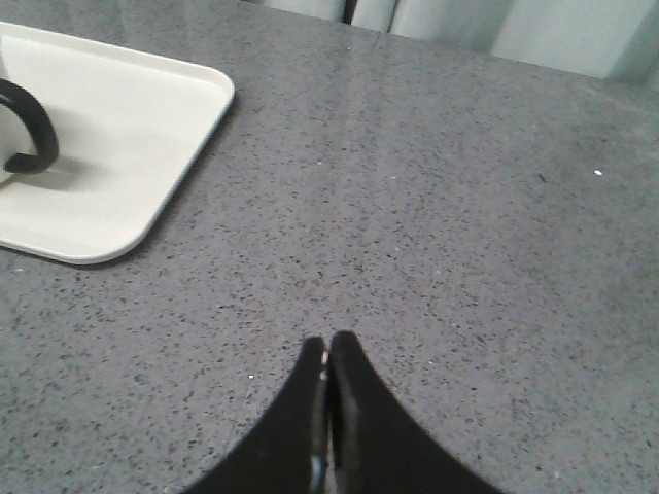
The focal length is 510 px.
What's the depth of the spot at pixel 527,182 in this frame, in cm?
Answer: 40.2 cm.
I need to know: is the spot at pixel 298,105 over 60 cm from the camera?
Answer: No.
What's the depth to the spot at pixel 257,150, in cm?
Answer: 39.2 cm.
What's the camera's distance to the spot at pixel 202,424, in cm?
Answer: 25.0 cm.
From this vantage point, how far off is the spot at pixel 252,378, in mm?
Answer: 268 mm.
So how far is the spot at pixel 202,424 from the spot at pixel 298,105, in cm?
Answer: 28.1 cm.
